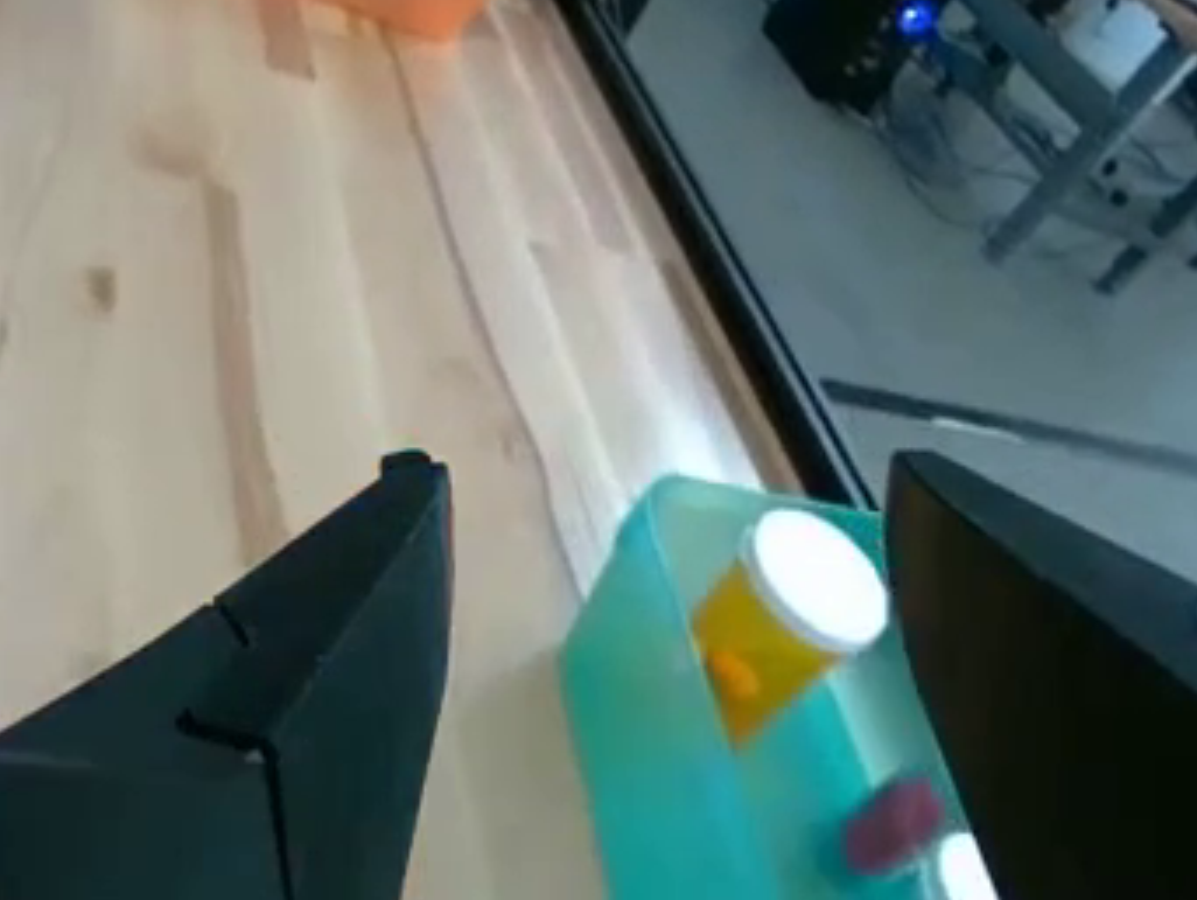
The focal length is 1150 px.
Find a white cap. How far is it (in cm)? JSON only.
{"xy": [817, 579], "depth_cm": 33.5}
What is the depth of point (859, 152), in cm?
333.8
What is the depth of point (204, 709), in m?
0.063
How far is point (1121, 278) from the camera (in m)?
3.570
